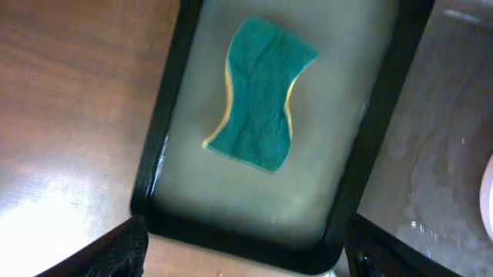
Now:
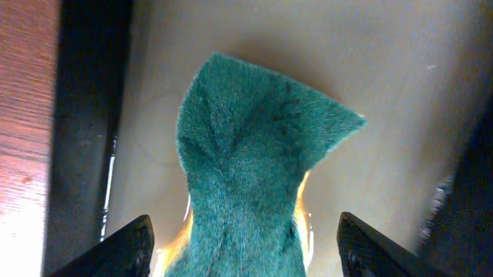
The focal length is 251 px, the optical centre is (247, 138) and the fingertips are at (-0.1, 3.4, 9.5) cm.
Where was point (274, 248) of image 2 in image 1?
[274, 118]
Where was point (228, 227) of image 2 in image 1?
[249, 110]
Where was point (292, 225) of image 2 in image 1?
[283, 110]
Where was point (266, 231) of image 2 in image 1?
[270, 109]
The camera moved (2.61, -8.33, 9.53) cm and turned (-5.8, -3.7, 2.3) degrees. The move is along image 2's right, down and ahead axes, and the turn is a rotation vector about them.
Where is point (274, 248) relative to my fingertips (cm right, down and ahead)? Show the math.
In image 1: (274, 118)
Lens distortion: small
With the camera's turn undone = (274, 118) rotated by (5.8, 3.7, -2.3) degrees = (290, 90)
Disparity in y = 90 - 248 = -158 px
Pixels from centre = 90 - 138 = -48 px
Depth = (focal length * move down - pixels from centre * move ahead) / disparity = (251 * (-8.33) - (-48) * 9.53) / (-158) = (-2090.83 - (-457.44)) / (-158) = -1633.39 / (-158) = 10.3 cm
Right of the camera = (x - centre x) * depth / focal length = (274 - 247) * 10.3 / 251 = 1.1 cm
Down from the camera = (y - centre y) * depth / focal length = (248 - 138) * 10.3 / 251 = 4.5 cm
Offset = (right, down, depth) - fingertips = (1.1, 4.5, 10.3) - (-0.1, 3.4, 9.5) = (1.2, 1.1, 0.8) cm
Would the fingertips close on that exact spot? maybe
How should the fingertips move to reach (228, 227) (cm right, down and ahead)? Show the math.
In image 1: (249, 110)
Lens distortion: small
With the camera's turn undone = (249, 110) rotated by (5.8, 3.7, -2.3) degrees = (264, 83)
Disparity in y = 83 - 227 = -144 px
Pixels from centre = 83 - 138 = -55 px
Depth = (focal length * move down - pixels from centre * move ahead) / disparity = (251 * (-8.33) - (-55) * 9.53) / (-144) = (-2090.83 - (-524.15)) / (-144) = -1566.68 / (-144) = 10.9 cm
Right of the camera = (x - centre x) * depth / focal length = (228 - 247) * 10.9 / 251 = -0.8 cm
Down from the camera = (y - centre y) * depth / focal length = (227 - 138) * 10.9 / 251 = 3.9 cm
Offset = (right, down, depth) - fingertips = (-0.8, 3.9, 10.9) - (-0.1, 3.4, 9.5) = (-0.7, 0.5, 1.4) cm
Would the fingertips close on that exact spot? maybe
